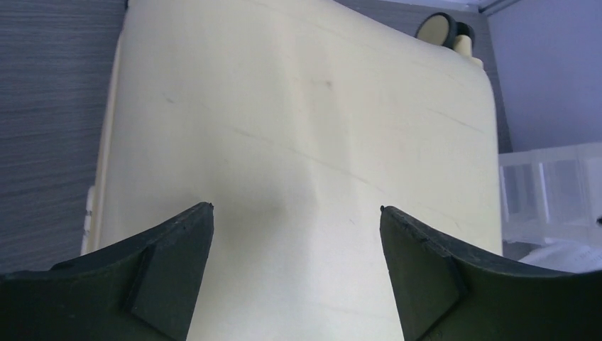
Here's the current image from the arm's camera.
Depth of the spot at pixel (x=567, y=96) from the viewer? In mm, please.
685 millimetres.
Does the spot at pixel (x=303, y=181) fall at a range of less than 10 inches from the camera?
Yes.
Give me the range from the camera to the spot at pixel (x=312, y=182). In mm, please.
193 millimetres.
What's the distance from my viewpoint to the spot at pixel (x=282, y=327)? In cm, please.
17.5 centimetres.
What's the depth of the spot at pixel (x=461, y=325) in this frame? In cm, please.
7.4 centimetres.
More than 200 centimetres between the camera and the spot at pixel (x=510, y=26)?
No.
